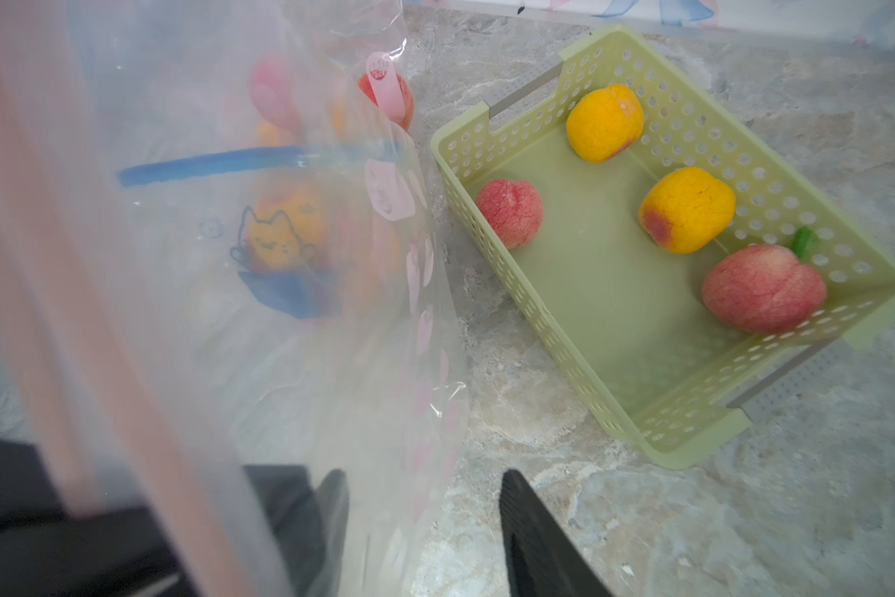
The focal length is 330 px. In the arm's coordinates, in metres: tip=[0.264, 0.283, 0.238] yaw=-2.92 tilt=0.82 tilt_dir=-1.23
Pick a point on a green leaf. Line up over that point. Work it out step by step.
Green leaf: at (804, 242)
Where the gripper would land: (460, 448)
Gap right in the picture ≈ 0.279 m
Gap up in the picture ≈ 0.147 m
Picture right, in the arm's axes = (cos(yaw), sin(yaw)) = (cos(-2.92), sin(-2.92)) = (-0.976, -0.220)
Picture up, in the arm's axes = (-sin(yaw), cos(yaw)) = (0.220, -0.976)
Move = gap right × picture right + gap up × picture up = 0.279 × (-0.976, -0.220) + 0.147 × (0.220, -0.976) = (-0.240, -0.205) m
Target = tip + move = (0.264, 0.283) + (-0.240, -0.205) = (0.024, 0.078) m
Length of the move = √((-0.240)² + (-0.205)²) = 0.316 m
Lined up to begin with (within 0.02 m)? 0.316 ≥ 0.02, so no
